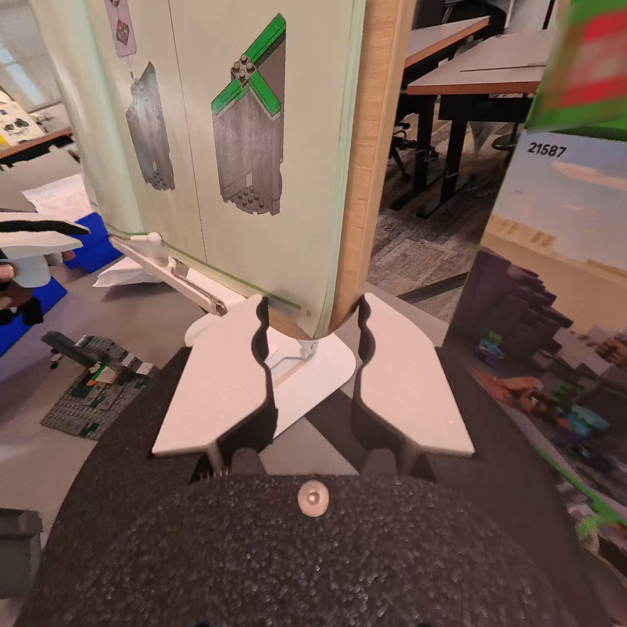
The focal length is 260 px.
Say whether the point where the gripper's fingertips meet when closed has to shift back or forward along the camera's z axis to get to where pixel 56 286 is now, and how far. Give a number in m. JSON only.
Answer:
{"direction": "forward", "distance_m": 0.380}

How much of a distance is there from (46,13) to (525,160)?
0.941ft

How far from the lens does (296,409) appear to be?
283 millimetres

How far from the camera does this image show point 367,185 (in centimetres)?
9.5

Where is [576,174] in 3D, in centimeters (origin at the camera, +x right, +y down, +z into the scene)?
(9.6, -5.1, 9.6)

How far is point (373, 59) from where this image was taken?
7.9 cm

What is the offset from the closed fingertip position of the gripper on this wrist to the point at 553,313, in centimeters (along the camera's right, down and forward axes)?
(11.5, 0.8, -1.8)

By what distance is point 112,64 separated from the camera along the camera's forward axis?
0.160 metres

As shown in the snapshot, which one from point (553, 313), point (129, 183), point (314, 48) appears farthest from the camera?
point (129, 183)

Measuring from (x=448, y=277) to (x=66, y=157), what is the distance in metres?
1.868

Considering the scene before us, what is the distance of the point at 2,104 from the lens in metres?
1.949

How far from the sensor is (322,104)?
89 millimetres

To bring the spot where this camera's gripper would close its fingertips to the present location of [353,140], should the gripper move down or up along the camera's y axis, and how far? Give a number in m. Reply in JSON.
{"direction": "up", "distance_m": 0.052}

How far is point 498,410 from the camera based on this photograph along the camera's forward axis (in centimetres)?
7.0

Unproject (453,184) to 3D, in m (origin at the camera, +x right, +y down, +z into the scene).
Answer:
(0.875, -0.808, 1.645)

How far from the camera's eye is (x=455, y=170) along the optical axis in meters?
1.590

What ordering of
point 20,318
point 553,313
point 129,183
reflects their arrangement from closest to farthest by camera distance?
point 553,313
point 129,183
point 20,318

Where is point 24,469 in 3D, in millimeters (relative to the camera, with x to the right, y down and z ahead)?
(-337, 182, 308)

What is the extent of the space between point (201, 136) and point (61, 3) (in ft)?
0.442

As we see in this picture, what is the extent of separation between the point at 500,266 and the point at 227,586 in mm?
162

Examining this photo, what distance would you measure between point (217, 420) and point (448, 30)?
6.819 feet

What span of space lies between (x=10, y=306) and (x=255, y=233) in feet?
1.131

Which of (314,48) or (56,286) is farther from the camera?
(56,286)

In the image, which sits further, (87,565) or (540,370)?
(540,370)

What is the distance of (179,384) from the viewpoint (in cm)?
7.7

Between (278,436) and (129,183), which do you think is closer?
(129,183)

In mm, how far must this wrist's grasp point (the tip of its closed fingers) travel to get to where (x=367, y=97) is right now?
87
